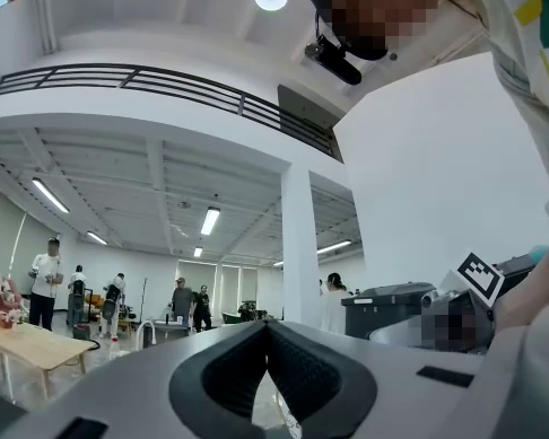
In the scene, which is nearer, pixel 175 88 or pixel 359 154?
pixel 175 88

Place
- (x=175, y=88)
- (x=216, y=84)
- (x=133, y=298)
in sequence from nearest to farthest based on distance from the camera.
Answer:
(x=175, y=88) → (x=216, y=84) → (x=133, y=298)

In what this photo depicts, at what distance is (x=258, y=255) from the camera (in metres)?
5.358

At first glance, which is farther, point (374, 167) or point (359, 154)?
point (359, 154)

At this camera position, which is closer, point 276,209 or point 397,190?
point 397,190

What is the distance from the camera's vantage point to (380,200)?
185.9 cm

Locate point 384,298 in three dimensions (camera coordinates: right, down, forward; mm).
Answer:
(615, 421, 798)

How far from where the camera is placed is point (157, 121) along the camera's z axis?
1219mm

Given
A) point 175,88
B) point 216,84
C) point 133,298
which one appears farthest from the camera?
point 133,298

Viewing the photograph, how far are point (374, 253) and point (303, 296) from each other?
108.5cm

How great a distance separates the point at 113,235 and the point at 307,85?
250.10 inches

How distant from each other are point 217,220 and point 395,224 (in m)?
3.206

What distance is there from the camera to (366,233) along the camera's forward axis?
1.932m

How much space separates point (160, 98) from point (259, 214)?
8.128 feet

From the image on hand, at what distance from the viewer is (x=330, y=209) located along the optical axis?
323.8 cm

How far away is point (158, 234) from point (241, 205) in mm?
2839

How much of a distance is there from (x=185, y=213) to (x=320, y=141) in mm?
2865

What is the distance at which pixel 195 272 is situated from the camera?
4991 millimetres

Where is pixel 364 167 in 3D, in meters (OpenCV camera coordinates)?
(1.197, -0.709, 2.141)

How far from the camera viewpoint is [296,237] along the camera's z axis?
145.1 centimetres

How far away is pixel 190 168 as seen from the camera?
83.51 inches

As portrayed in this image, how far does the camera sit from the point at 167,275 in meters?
4.650

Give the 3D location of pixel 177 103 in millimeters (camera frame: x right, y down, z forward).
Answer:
(-937, -1192, 1409)
